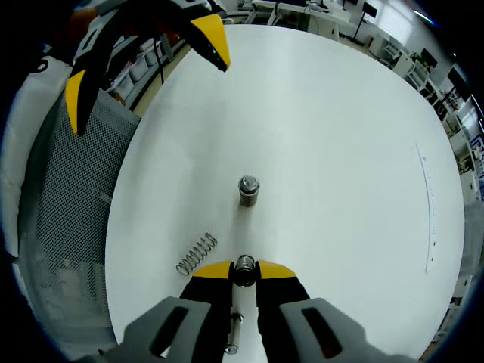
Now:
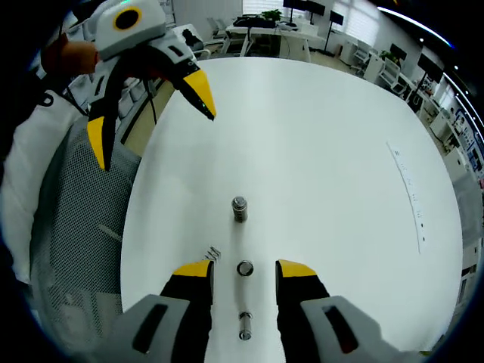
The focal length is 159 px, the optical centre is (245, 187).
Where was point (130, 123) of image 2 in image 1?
[142, 88]
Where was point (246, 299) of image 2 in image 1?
[240, 298]
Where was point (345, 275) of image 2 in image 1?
[353, 285]
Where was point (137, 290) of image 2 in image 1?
[122, 269]
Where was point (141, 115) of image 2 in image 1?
[155, 80]
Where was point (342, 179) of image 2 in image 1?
[369, 174]
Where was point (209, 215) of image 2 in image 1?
[209, 192]
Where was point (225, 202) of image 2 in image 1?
[231, 179]
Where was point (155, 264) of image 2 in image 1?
[142, 244]
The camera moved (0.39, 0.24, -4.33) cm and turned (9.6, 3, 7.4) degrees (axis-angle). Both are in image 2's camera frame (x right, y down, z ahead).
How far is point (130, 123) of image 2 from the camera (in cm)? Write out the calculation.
Match in image 1: (142, 88)
Lens distortion: too large to triangulate
Depth ≈ 134.0 cm
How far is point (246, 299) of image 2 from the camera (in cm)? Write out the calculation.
Match in image 1: (240, 298)
Lens distortion: too large to triangulate
Depth ≈ 16.2 cm
